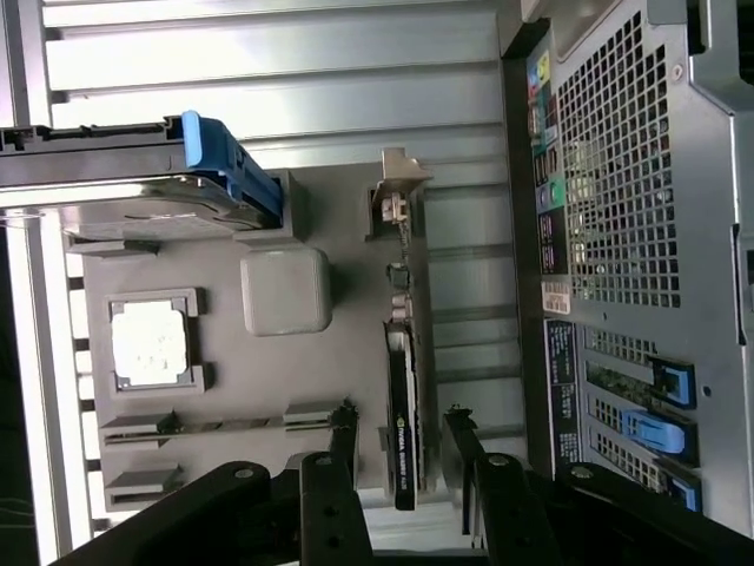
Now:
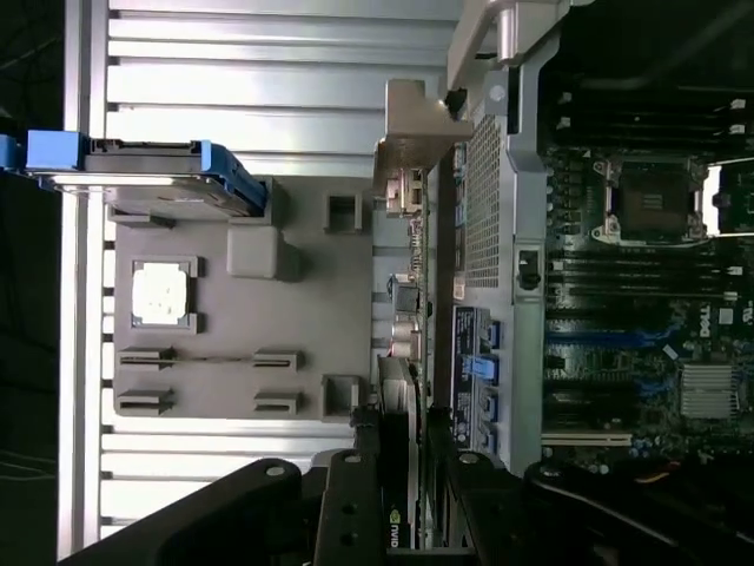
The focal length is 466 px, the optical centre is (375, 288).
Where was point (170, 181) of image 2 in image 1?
[139, 188]
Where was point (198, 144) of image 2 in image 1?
[177, 121]
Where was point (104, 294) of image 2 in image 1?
[76, 348]
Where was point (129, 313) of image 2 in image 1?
[111, 372]
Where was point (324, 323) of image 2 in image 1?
[373, 359]
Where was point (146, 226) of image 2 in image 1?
[122, 254]
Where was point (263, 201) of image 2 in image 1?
[279, 205]
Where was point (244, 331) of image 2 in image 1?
[268, 381]
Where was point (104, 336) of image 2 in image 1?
[82, 404]
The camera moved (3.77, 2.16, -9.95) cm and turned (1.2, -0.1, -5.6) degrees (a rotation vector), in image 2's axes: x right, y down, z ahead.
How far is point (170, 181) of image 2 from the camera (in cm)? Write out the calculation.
In image 1: (139, 188)
Lens distortion: small
With the camera's turn undone = (139, 188) rotated by (-1.2, 0.1, 5.6) degrees = (151, 176)
Parallax in x = 151 − 170 = -19 px
Pixels from centre = 151 − 375 = -224 px
Depth = (focal length × move right − pixels from centre × move ahead) / parallax = (466 × 3.77 − (-224) × (-9.95)) / (-19) = (1756.82 − 2228.8) / (-19) = -471.98 / (-19) = 24.8 cm
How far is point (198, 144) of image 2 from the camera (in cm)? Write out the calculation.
In image 1: (177, 121)
Lens distortion: small
With the camera's turn undone = (177, 121) rotated by (-1.2, 0.1, 5.6) degrees = (196, 114)
Parallax in y = 114 − 144 = -30 px
Pixels from centre = 114 − 288 = -174 px
Depth = (focal length × move down − pixels from centre × move ahead) / parallax = (466 × 2.16 − (-174) × (-9.95)) / (-30) = (1006.56 − 1731.3) / (-30) = -724.74 / (-30) = 24.2 cm
